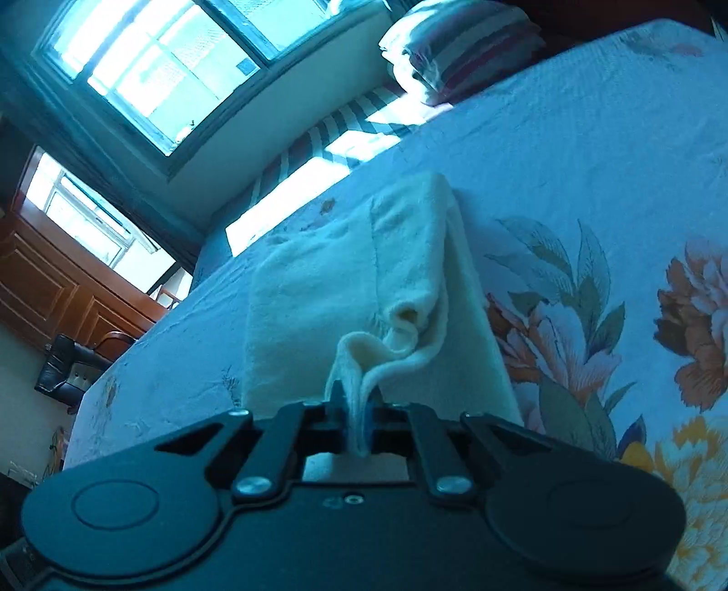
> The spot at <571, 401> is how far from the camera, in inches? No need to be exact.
6
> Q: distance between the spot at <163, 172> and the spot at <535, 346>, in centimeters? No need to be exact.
213
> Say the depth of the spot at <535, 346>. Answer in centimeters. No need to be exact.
18
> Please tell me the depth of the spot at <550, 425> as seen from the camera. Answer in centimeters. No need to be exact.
15
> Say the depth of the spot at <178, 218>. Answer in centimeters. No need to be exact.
181
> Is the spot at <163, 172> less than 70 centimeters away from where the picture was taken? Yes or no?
No.
